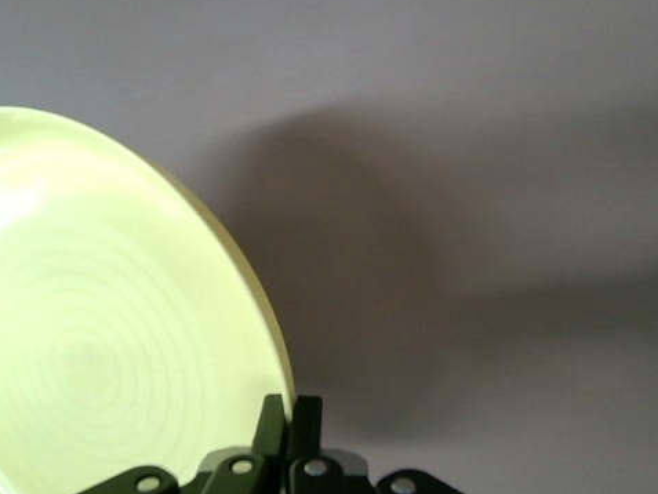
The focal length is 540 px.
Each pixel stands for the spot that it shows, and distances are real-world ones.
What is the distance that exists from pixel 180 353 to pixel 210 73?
156 mm

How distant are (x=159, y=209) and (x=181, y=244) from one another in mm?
14

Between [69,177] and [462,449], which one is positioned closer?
[69,177]

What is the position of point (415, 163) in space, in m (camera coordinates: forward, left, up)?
(0.255, -0.042, 0.040)

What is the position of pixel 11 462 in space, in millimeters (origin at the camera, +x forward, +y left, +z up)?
(231, 137, -93)

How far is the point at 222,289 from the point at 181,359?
3.7 cm

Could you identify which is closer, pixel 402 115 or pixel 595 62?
pixel 595 62

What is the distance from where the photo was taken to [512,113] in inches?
9.20

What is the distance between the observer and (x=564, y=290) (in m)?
0.249

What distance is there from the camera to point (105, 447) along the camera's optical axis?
0.699 feet

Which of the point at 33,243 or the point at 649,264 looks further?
the point at 649,264

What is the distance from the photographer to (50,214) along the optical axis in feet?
0.635

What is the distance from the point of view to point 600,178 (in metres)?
0.230

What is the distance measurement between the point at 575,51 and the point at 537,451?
19.7 cm

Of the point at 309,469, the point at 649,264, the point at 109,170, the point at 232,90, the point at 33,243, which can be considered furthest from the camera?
the point at 232,90

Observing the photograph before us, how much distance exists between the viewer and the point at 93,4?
0.948 feet

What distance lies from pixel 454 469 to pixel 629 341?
118mm

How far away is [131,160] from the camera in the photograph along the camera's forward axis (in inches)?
6.30

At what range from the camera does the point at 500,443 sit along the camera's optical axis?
0.931ft

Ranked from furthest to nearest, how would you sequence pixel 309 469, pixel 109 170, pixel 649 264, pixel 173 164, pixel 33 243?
1. pixel 173 164
2. pixel 649 264
3. pixel 33 243
4. pixel 109 170
5. pixel 309 469

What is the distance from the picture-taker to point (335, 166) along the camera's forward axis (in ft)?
0.883

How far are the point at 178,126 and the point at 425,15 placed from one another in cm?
14.3

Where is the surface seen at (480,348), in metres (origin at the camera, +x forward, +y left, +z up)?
(0.272, -0.077, -0.051)
